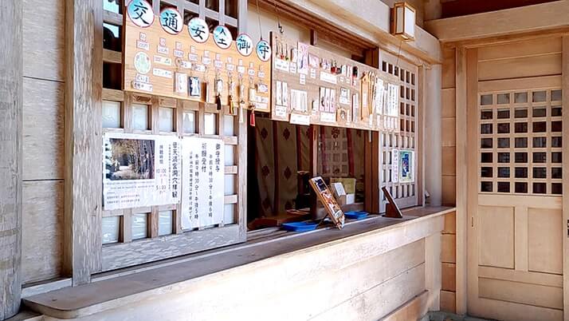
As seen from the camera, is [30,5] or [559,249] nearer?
[30,5]

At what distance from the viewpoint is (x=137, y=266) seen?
1729mm

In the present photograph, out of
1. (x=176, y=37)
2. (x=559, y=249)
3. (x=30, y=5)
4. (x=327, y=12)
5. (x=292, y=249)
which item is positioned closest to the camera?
(x=30, y=5)

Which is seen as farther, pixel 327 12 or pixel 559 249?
pixel 559 249

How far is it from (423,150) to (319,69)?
1.79 m

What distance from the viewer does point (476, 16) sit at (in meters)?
3.93

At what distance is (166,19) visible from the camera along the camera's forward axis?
5.78 feet

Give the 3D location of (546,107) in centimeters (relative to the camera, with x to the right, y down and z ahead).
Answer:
(215, -43, 396)

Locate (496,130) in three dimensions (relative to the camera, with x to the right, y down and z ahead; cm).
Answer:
(181, -26, 414)

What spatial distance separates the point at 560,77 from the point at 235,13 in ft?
9.81

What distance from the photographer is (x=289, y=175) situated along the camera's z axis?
5.27m

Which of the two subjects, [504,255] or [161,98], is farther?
[504,255]

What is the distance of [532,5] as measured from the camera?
12.3 feet

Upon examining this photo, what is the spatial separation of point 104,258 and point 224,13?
1136 millimetres

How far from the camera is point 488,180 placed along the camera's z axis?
4188mm

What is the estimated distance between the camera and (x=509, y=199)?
4078 mm

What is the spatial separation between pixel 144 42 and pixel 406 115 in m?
2.70

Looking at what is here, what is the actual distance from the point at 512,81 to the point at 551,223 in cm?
120

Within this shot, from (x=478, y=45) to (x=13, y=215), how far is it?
3865mm

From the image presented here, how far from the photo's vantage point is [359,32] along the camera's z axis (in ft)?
10.4

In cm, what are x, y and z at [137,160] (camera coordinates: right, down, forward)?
(-53, 0, 174)

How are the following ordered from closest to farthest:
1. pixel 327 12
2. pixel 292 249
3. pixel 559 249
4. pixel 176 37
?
pixel 176 37 → pixel 292 249 → pixel 327 12 → pixel 559 249

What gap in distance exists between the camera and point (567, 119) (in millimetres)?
3867
